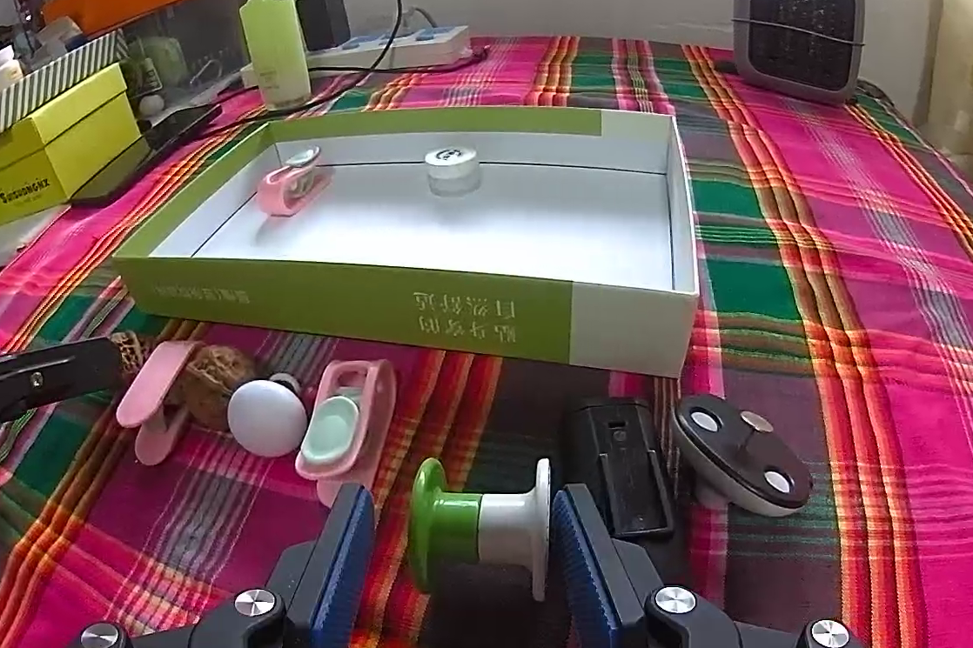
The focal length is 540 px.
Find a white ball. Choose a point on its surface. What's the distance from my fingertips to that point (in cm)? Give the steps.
Where the fingertips would meet: at (461, 513), depth ≈ 12.9 cm
White ball: at (266, 415), depth ≈ 15.4 cm
Forward = object depth - fingertip depth = 15.4 - 12.9 = 2.5 cm
Right of the fingertips ≈ -5.9 cm
Down from the fingertips ≈ -2.2 cm
Straight-line distance = sqrt(forward^2 + right^2 + down^2) = sqrt(2.5^2 + (-5.9)^2 + (-2.2)^2) = 6.8 cm
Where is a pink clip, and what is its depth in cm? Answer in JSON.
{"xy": [140, 411], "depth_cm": 15.7}
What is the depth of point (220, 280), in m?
0.19
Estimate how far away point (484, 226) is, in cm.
23.9
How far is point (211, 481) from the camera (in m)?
0.16
